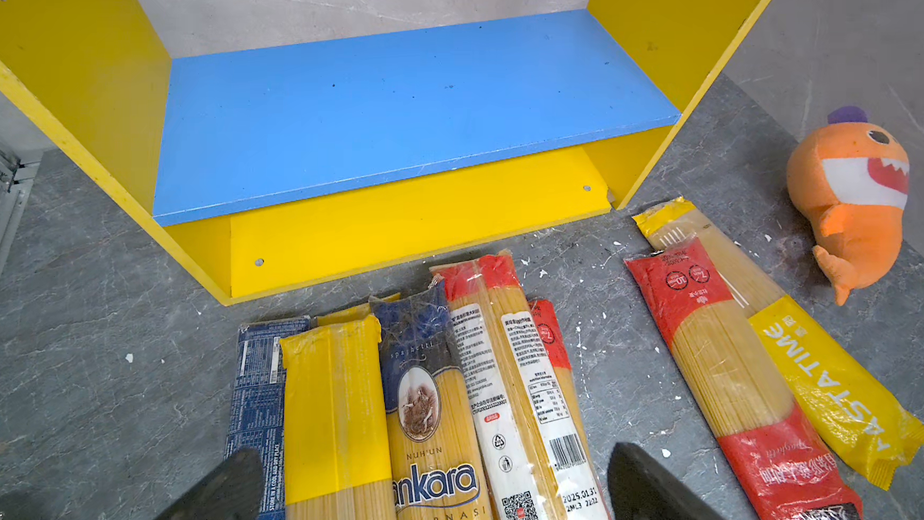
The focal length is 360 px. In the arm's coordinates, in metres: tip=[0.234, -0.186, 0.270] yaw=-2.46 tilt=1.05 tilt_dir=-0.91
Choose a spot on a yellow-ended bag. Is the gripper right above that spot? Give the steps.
Yellow-ended bag: pixel (335, 416)
Going straight down, the gripper lands at: (423, 503)
Offset right in the image ≈ -0.072 m
Offset up in the image ≈ 0.056 m
Image right, in the arm's axes = (cos(yaw), sin(yaw)) = (cos(-2.46), sin(-2.46)) = (-0.777, -0.630)
Image up, in the arm's axes = (-sin(yaw), cos(yaw)) = (0.630, -0.777)
Move = offset right · image right + offset up · image up = -0.072 · (-0.777, -0.630) + 0.056 · (0.630, -0.777) = (0.091, 0.002) m
New position = tip + move = (0.234, -0.186) + (0.091, 0.002) = (0.325, -0.184) m
Length of the move = √(0.091² + 0.002²) = 0.091 m
Lined up (within 0.02 m)? 0.091 ≥ 0.02, so no
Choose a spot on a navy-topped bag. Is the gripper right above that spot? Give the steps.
Navy-topped bag: pixel (435, 461)
Going straight down, the gripper lands at: (423, 503)
Offset right in the image ≈ 0.009 m
Offset up in the image ≈ 0.025 m
Image right, in the arm's axes = (cos(yaw), sin(yaw)) = (cos(-2.46), sin(-2.46)) = (-0.777, -0.630)
Image up, in the arm's axes = (-sin(yaw), cos(yaw)) = (0.630, -0.777)
Move = offset right · image right + offset up · image up = 0.009 · (-0.777, -0.630) + 0.025 · (0.630, -0.777) = (0.009, -0.025) m
New position = tip + move = (0.234, -0.186) + (0.009, -0.025) = (0.243, -0.211) m
Length of the move = √(0.009² + (-0.025)²) = 0.027 m
Lined up (within 0.02 m)? 0.027 ≥ 0.02, so no
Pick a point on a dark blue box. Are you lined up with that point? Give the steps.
Dark blue box: pixel (258, 405)
Going straight down, the gripper lands at: (423, 503)
Offset right in the image ≈ -0.144 m
Offset up in the image ≈ 0.068 m
Image right, in the arm's axes = (cos(yaw), sin(yaw)) = (cos(-2.46), sin(-2.46)) = (-0.777, -0.630)
Image up, in the arm's axes = (-sin(yaw), cos(yaw)) = (0.630, -0.777)
Move = offset right · image right + offset up · image up = -0.144 · (-0.777, -0.630) + 0.068 · (0.630, -0.777) = (0.155, 0.038) m
New position = tip + move = (0.234, -0.186) + (0.155, 0.038) = (0.389, -0.148) m
Length of the move = √(0.155² + 0.038²) = 0.160 m
Lined up (within 0.02 m)? 0.160 ≥ 0.02, so no
